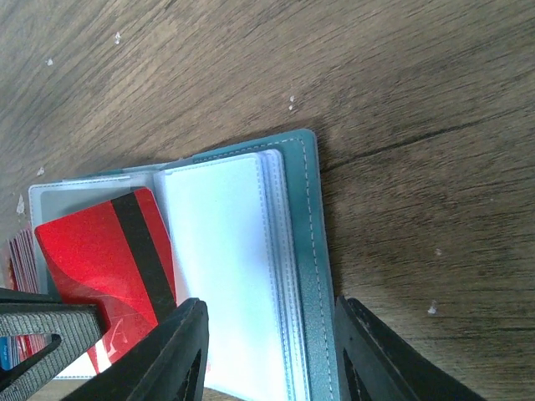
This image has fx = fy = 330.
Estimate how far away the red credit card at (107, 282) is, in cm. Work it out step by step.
Actual size ≈ 5.1 cm
Edges: (62, 299), (171, 258)
Size in pixels = √((171 - 62)² + (299 - 258)²) = 116 px
Distance = focal length · actual size / size in pixels = 330 · 5.1 / 116 = 14.5 cm
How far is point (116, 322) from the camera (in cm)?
14.4
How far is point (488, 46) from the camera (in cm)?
9.0
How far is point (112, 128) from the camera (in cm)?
18.3
